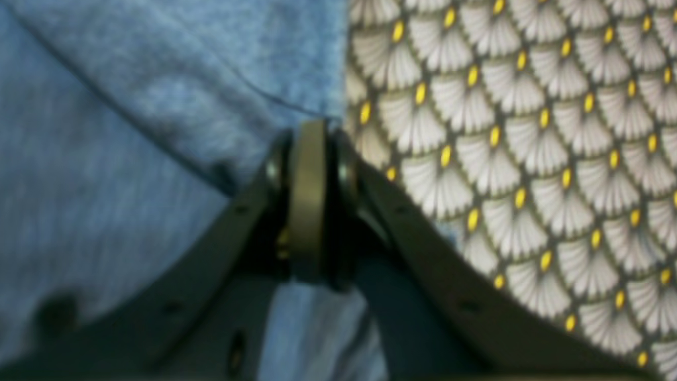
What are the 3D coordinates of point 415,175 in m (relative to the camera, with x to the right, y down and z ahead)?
(0.031, -0.006, 0.147)

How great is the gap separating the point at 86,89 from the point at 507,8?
175mm

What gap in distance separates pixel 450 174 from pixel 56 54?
0.478 ft

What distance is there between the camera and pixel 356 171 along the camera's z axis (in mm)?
95

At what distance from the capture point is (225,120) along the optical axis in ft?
0.378

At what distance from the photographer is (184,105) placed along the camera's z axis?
113mm

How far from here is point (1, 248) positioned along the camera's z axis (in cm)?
10.2

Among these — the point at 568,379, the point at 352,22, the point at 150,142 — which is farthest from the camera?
the point at 352,22

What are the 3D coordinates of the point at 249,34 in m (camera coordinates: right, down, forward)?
(-0.031, -0.055, 0.125)

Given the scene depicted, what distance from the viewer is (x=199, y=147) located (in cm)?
11.3

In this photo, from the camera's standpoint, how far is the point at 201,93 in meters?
0.116

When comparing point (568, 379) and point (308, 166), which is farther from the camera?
point (308, 166)

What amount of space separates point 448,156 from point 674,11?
0.516 ft

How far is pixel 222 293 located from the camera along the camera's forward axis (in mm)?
63

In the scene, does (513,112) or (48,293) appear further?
(513,112)

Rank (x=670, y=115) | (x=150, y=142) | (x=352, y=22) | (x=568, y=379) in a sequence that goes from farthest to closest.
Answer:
(x=670, y=115) > (x=352, y=22) > (x=150, y=142) > (x=568, y=379)

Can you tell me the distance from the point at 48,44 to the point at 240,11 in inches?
2.43

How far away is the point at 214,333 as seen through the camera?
2.35 inches

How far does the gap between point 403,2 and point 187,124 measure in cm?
10.4

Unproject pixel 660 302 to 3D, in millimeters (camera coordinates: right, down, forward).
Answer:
(145, 50, 168)

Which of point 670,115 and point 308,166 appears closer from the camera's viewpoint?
point 308,166

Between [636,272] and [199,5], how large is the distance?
21.2cm

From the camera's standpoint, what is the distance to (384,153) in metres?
0.145
